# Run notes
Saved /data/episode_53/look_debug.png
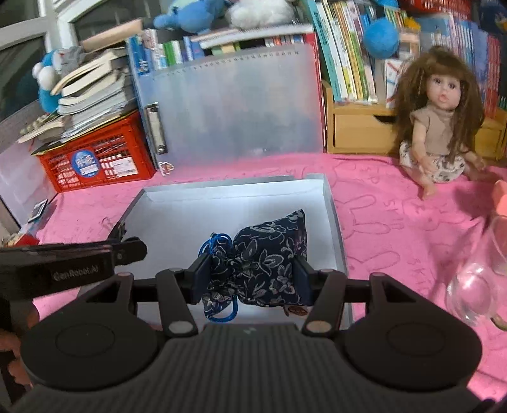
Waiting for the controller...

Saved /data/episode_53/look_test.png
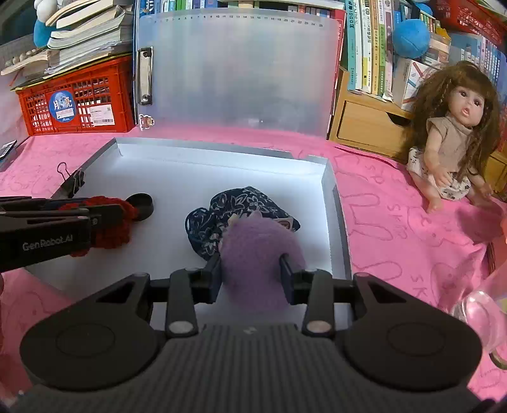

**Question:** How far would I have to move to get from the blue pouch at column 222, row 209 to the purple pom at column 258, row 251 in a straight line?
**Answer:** Approx. 2.5 inches

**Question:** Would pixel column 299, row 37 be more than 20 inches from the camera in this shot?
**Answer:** No

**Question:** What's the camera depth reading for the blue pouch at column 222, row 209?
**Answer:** Approx. 7.3 inches

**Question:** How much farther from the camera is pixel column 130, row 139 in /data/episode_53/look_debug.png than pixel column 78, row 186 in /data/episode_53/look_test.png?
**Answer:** 7.8 inches

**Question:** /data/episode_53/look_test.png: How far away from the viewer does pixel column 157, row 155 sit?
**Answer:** Approx. 11.9 inches

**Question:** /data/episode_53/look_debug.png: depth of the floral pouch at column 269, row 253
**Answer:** Approx. 5.4 inches

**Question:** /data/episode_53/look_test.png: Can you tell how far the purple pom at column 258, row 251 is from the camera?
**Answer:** Approx. 5.2 inches

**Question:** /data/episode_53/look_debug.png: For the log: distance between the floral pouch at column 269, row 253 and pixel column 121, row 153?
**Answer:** Approx. 17.8 inches

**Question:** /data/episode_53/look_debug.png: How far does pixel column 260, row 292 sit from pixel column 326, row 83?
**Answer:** Approx. 16.2 inches

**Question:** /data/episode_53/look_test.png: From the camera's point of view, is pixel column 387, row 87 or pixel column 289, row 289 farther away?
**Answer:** Pixel column 387, row 87

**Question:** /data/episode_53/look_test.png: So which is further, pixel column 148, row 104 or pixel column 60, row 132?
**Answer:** Pixel column 60, row 132

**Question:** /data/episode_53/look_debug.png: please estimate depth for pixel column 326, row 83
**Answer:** Approx. 15.7 inches

